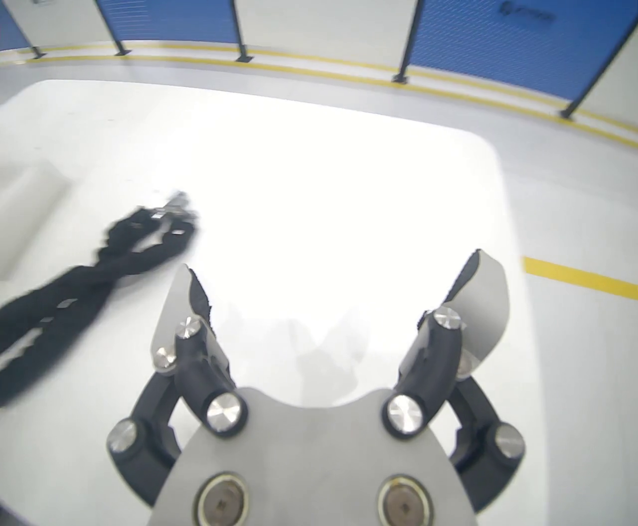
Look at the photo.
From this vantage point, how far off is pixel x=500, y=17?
About 1.42 metres.
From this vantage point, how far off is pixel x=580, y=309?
About 0.98 metres.
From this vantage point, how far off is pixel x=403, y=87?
About 1.84 metres.
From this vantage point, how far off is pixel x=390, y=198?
About 0.31 metres.
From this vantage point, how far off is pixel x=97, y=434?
About 0.18 metres.
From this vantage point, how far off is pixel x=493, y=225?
About 0.29 metres.
